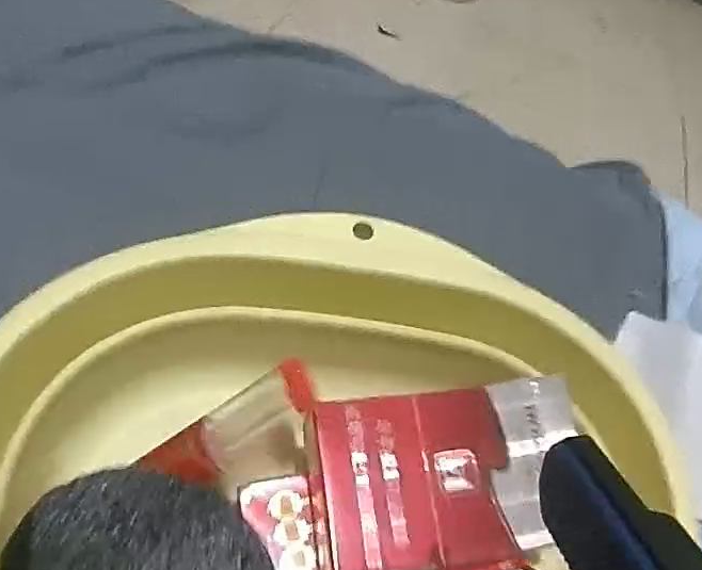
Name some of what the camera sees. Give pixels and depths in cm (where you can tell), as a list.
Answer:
- pale yellow plastic basin (363,237): 25.0 cm
- grey-blue bed sheet (52,109): 27.6 cm
- clear-wrapped pack (533,418)

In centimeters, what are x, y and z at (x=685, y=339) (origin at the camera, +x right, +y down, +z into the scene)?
(15.2, 2.5, 26.7)

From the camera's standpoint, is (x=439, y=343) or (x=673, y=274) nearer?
(x=439, y=343)

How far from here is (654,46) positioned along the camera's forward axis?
4.586 ft

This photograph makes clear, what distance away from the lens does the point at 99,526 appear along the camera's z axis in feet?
0.467

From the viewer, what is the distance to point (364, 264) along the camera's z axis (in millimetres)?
232

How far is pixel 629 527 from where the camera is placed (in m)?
0.085

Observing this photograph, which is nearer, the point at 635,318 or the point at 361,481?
the point at 361,481

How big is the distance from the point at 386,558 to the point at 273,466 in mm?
51

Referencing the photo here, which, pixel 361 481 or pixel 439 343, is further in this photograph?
pixel 439 343

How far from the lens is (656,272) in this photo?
29.9 centimetres

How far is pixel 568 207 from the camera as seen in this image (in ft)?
1.043

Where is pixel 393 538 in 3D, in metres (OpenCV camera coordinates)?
(0.014, 0.076, 0.188)

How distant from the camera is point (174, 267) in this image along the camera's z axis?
0.711 ft

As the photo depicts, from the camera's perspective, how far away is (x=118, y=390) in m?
0.219

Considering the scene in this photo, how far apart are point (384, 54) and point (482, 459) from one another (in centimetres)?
103.8

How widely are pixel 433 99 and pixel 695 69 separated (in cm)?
139.6

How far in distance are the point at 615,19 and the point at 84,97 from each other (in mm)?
1489
